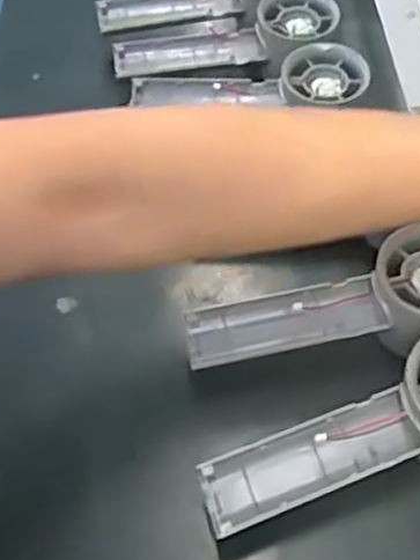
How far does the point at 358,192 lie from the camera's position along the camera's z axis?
31.7cm

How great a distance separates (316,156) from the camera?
30.4 cm

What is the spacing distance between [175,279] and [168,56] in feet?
0.568

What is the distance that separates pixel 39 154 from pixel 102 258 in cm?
5.1

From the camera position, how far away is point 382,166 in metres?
0.314

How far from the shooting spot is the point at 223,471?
1.186ft

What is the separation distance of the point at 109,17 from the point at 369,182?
0.981 feet

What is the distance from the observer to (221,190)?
0.303 meters

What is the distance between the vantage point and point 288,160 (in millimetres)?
303

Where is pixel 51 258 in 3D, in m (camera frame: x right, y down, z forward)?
(-0.061, -0.010, 0.302)

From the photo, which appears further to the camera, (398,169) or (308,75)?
(308,75)

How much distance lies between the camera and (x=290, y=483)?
364mm

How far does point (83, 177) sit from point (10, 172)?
0.087 ft

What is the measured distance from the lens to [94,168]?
292 mm

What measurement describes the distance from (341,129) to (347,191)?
0.092ft

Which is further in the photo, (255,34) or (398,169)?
(255,34)

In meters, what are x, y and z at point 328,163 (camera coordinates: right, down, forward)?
(0.050, -0.050, 0.306)

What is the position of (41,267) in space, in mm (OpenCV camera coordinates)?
(-65, -6, 304)

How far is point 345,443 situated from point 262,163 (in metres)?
0.150

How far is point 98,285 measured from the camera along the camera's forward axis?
17.31 inches
